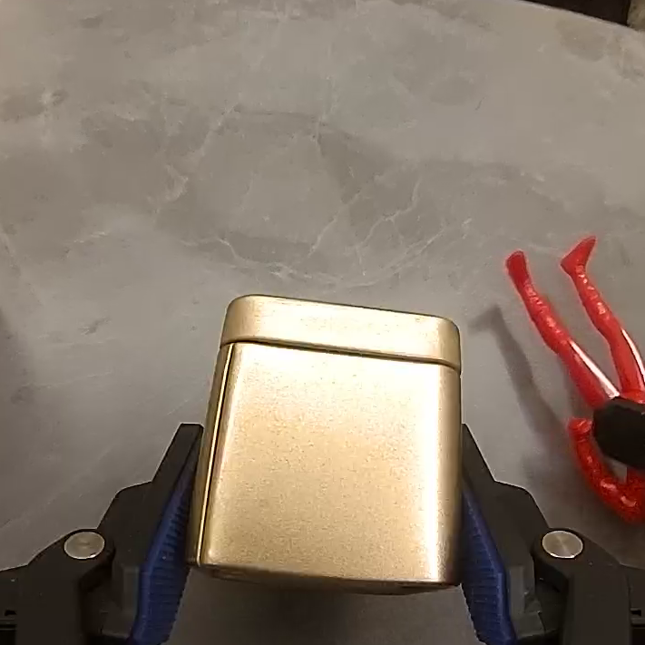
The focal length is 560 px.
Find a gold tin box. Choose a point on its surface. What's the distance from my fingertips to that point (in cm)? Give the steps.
Where the fingertips would meet: pixel (320, 438), depth ≈ 13.1 cm
Gold tin box: pixel (334, 416), depth ≈ 9.3 cm
Ahead = object depth - fingertip depth = 9.3 - 13.1 = -3.8 cm
Right of the fingertips ≈ 0.2 cm
Down from the fingertips ≈ -1.4 cm
Distance = sqrt(ahead^2 + right^2 + down^2) = sqrt((-3.8)^2 + 0.2^2 + (-1.4)^2) = 4.1 cm
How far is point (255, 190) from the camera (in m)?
0.21
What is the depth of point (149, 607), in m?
0.07
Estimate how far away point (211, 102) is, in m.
0.24
